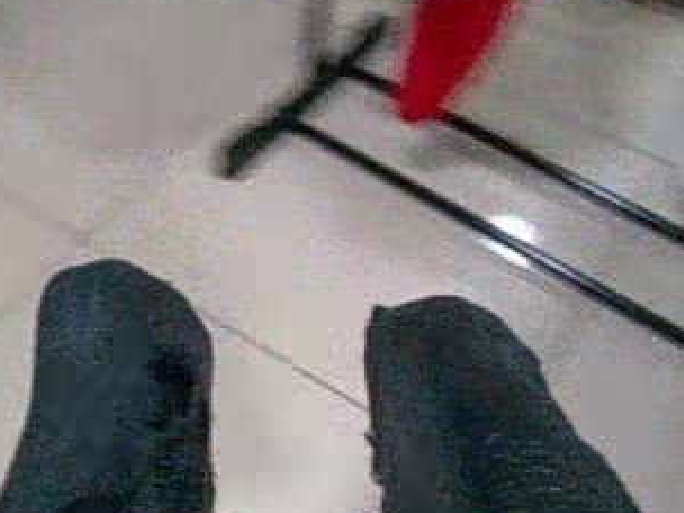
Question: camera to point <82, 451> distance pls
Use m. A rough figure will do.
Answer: 0.07 m

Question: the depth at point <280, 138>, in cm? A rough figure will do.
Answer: 117 cm

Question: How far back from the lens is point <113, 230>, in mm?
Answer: 1069 mm

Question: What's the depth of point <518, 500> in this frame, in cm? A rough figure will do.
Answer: 7 cm

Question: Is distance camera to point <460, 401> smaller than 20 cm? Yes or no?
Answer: yes

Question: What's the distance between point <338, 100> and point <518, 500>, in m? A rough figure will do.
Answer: 1.19 m

